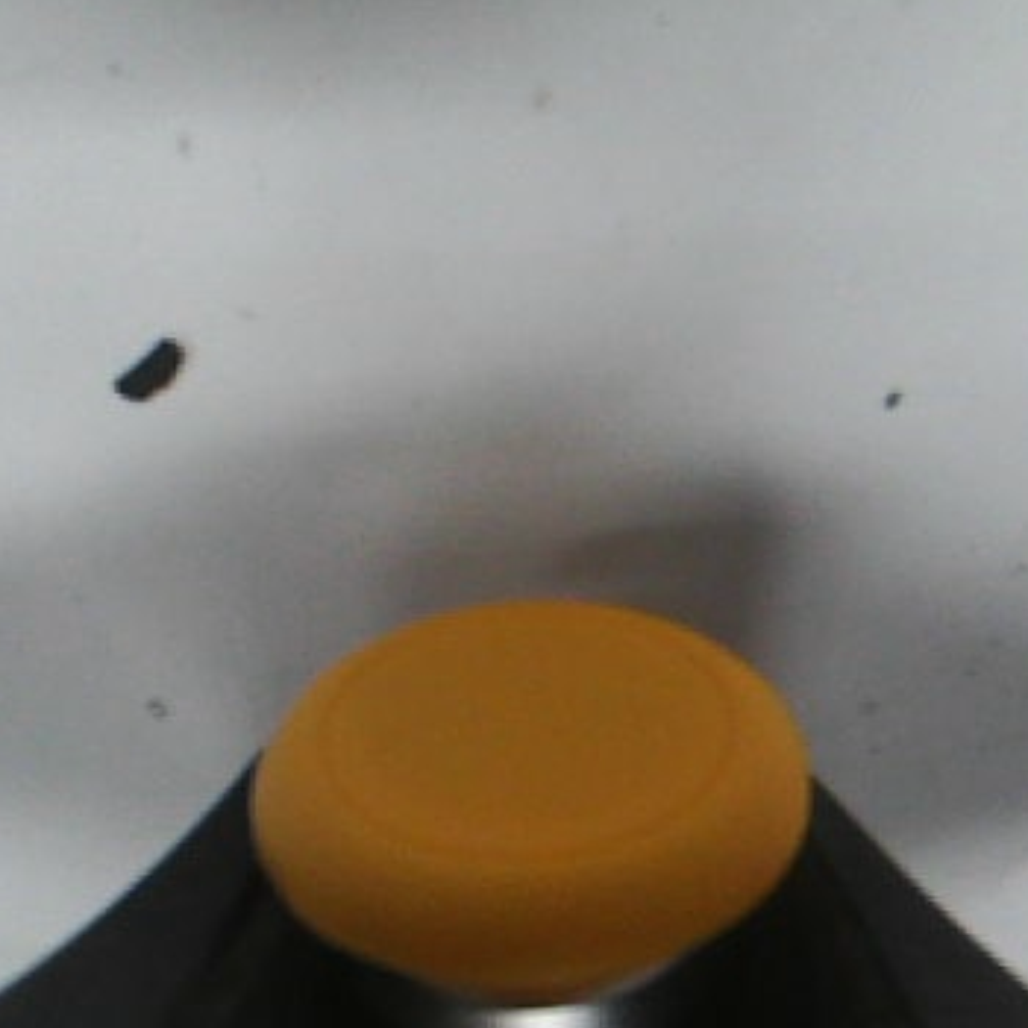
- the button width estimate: 3.8 cm
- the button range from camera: 9.7 cm
